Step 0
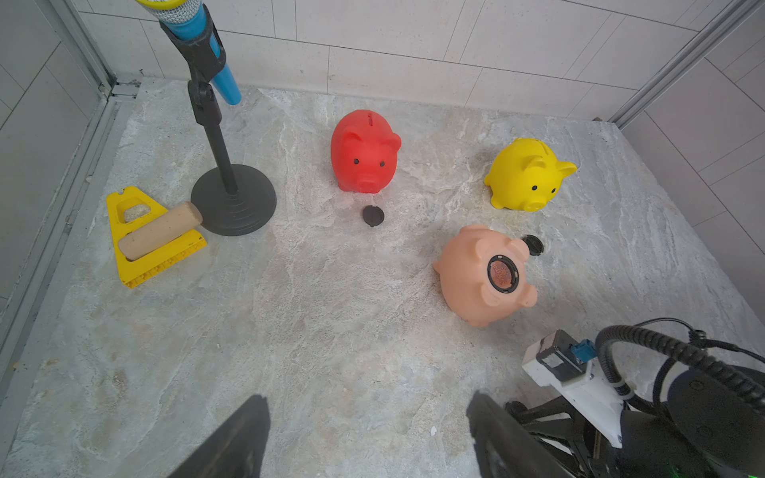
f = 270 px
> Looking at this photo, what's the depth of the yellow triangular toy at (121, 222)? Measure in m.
0.336 m
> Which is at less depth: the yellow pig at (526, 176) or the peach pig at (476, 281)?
the peach pig
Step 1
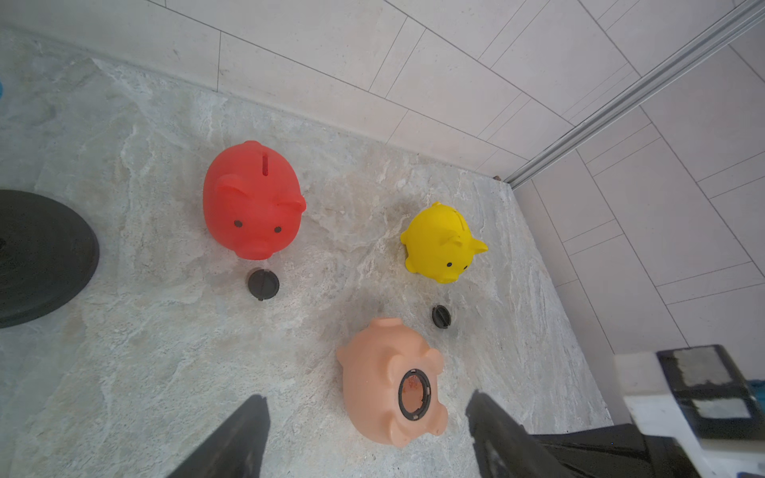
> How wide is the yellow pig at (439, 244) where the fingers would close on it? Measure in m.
0.115 m
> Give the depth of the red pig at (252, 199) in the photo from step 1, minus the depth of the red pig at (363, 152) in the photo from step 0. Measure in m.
-0.105 m
